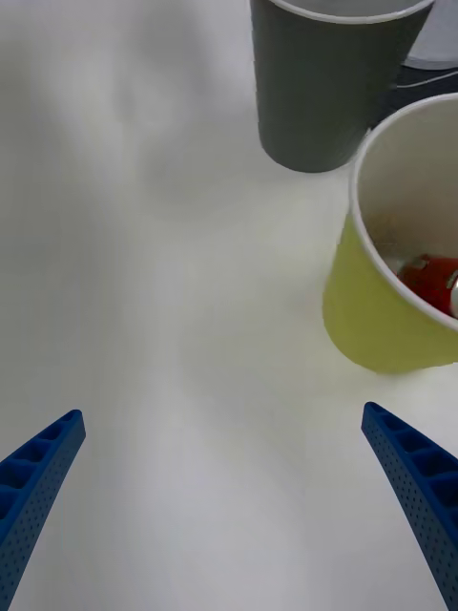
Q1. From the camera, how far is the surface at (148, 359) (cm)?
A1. 46.9 cm

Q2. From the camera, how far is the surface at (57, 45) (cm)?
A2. 68.4 cm

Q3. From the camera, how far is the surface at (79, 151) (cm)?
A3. 59.3 cm

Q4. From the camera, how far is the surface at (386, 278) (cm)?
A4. 24.5 cm

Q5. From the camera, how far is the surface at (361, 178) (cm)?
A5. 29.2 cm

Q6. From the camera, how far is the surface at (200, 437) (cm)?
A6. 43.5 cm

